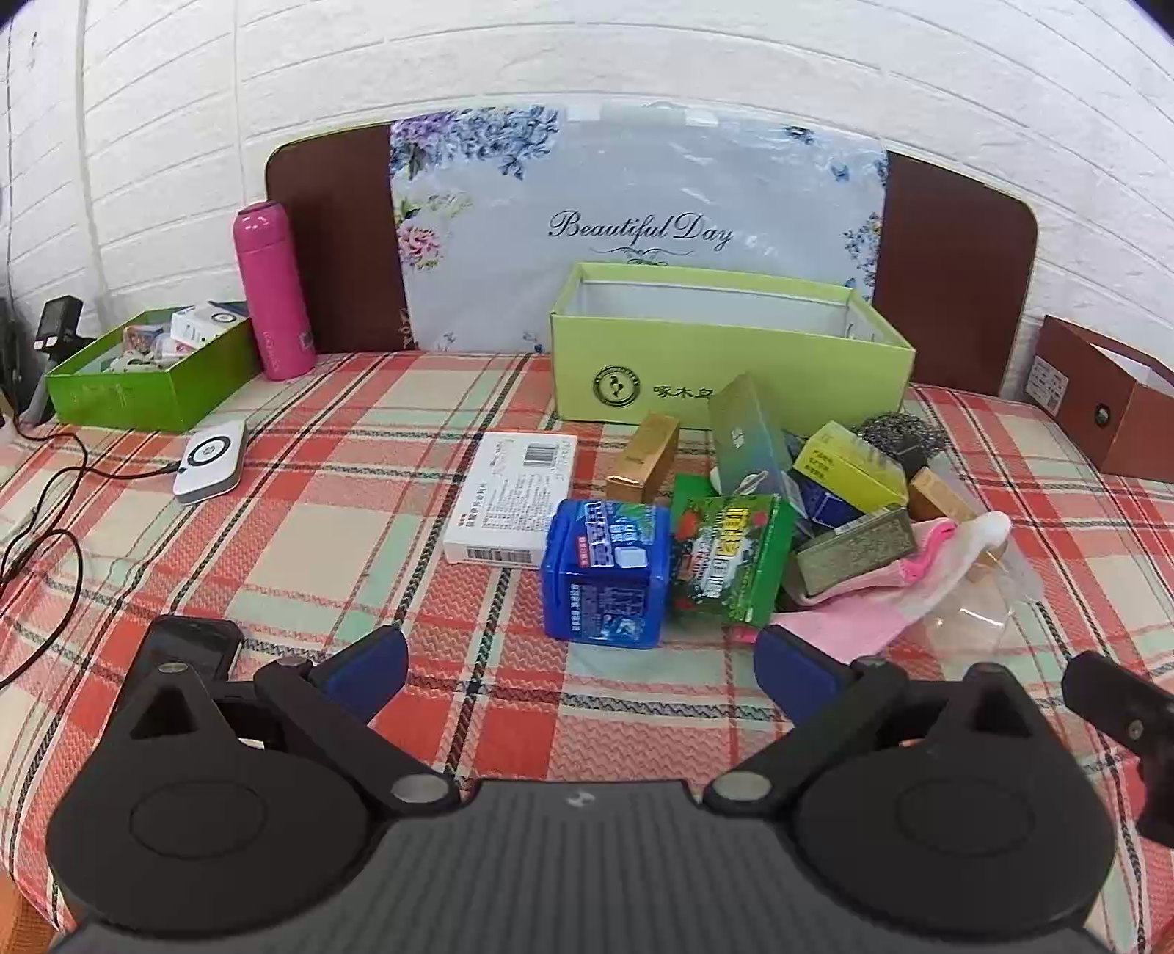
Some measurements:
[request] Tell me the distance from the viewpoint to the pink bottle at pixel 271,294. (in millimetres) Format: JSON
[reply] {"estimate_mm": 476}
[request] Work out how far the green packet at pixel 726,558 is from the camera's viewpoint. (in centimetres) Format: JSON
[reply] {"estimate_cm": 24.6}
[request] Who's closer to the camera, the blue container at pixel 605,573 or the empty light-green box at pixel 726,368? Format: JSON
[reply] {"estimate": "blue container"}
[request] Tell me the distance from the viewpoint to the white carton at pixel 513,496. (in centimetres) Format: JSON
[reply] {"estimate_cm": 32.9}
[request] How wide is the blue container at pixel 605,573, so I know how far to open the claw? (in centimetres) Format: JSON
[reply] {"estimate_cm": 5.8}
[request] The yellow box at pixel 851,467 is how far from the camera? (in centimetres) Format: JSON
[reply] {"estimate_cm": 26.9}
